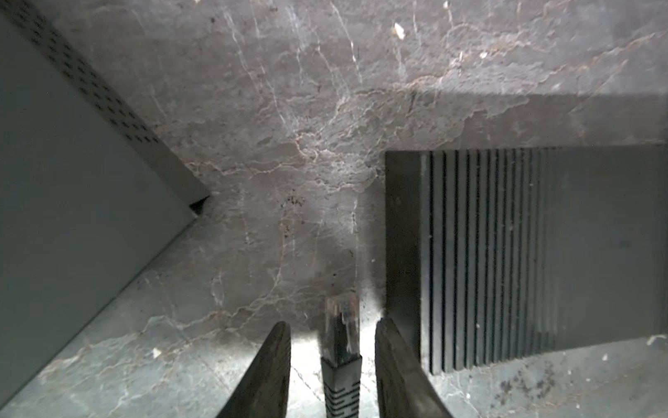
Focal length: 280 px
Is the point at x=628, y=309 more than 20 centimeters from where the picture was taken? No
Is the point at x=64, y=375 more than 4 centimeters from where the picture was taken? Yes
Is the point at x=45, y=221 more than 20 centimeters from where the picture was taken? No
